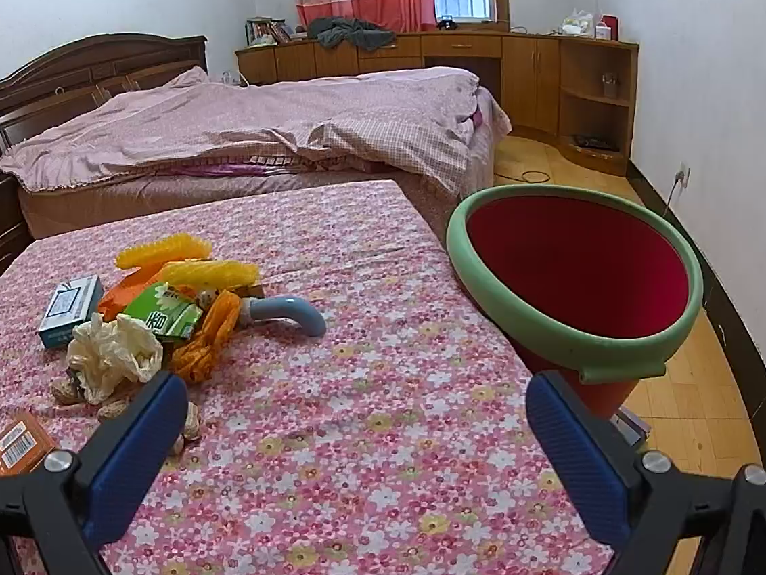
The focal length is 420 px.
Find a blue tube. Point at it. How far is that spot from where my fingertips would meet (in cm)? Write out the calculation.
Where the fingertips would meet: pixel (357, 371), depth ≈ 12.9 cm
Blue tube: pixel (275, 307), depth ≈ 28.7 cm
Forward = object depth − fingertip depth = 28.7 − 12.9 = 15.8 cm
Right of the fingertips ≈ -5.6 cm
Down from the fingertips ≈ -0.1 cm
Distance = √(forward² + right² + down²) = √(15.8² + (-5.6)² + (-0.1)²) = 16.8 cm
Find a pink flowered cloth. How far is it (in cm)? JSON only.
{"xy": [365, 502], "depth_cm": 17.3}
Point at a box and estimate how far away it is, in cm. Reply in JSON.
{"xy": [72, 307], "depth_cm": 30.5}
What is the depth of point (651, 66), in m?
1.536
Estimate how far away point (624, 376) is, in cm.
23.7
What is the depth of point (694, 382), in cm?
78.4
